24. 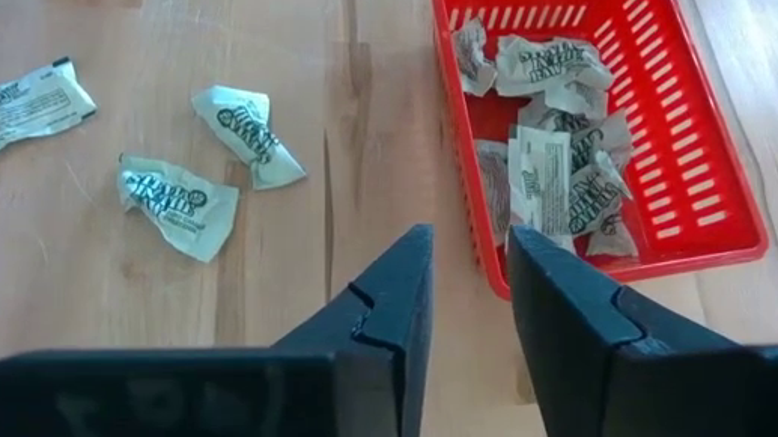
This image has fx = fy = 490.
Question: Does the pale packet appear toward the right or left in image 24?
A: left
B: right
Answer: A

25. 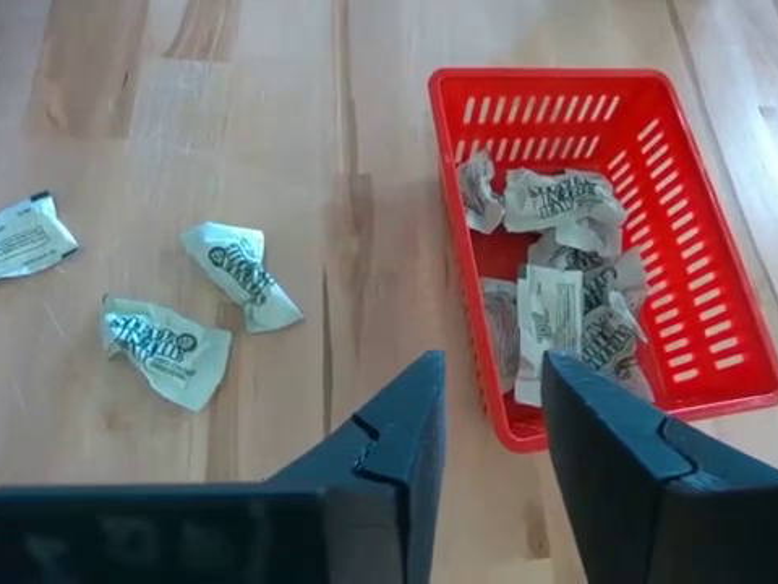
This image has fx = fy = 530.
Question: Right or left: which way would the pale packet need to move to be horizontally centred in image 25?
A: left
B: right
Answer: B

